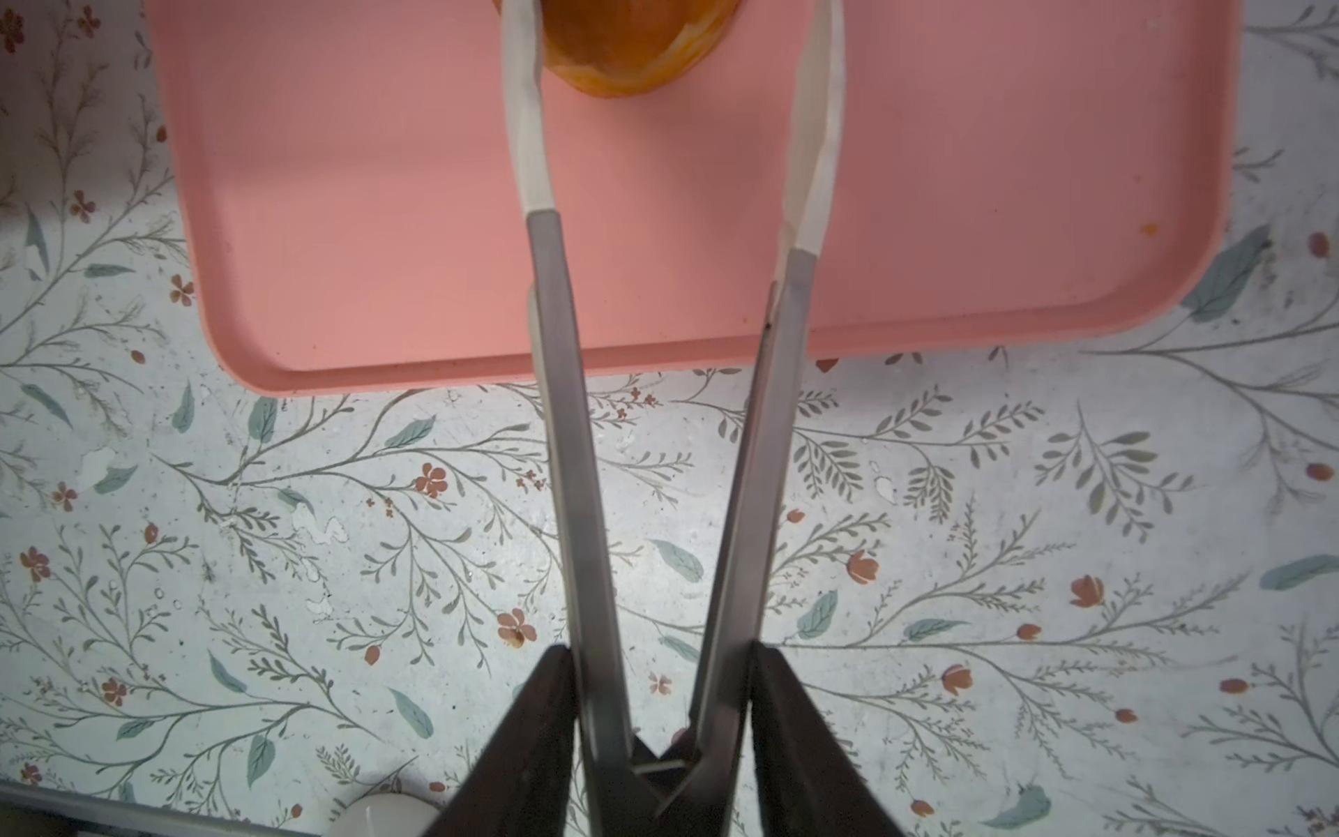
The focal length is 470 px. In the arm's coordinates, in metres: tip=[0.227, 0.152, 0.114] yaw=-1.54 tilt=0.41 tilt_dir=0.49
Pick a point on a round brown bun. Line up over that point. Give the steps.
Round brown bun: at (626, 51)
Going straight down, the gripper lands at: (660, 674)
Error right in the picture ≈ -0.023 m
Error up in the picture ≈ 0.151 m
Picture right, in the arm's axes = (cos(yaw), sin(yaw)) = (cos(-1.54), sin(-1.54)) = (0.031, -1.000)
Picture up, in the arm's axes = (-sin(yaw), cos(yaw)) = (1.000, 0.031)
Move = error right × picture right + error up × picture up = -0.023 × (0.031, -1.000) + 0.151 × (1.000, 0.031) = (0.150, 0.028) m
New position = tip + move = (0.227, 0.152) + (0.150, 0.028) = (0.377, 0.180) m
Length of the move = √(0.150² + 0.028²) = 0.153 m
Lined up already (within 0.02 m)? 0.153 ≥ 0.02, so no
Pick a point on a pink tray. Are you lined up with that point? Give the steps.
Pink tray: at (977, 182)
Going straight down, the gripper lands at: (660, 674)
Error right in the picture ≈ 0.094 m
Error up in the picture ≈ 0.116 m
Picture right, in the arm's axes = (cos(yaw), sin(yaw)) = (cos(-1.54), sin(-1.54)) = (0.031, -1.000)
Picture up, in the arm's axes = (-sin(yaw), cos(yaw)) = (1.000, 0.031)
Move = error right × picture right + error up × picture up = 0.094 × (0.031, -1.000) + 0.116 × (1.000, 0.031) = (0.119, -0.090) m
New position = tip + move = (0.227, 0.152) + (0.119, -0.090) = (0.346, 0.062) m
Length of the move = √(0.119² + (-0.090)²) = 0.149 m
Lined up (within 0.02 m)? 0.149 ≥ 0.02, so no
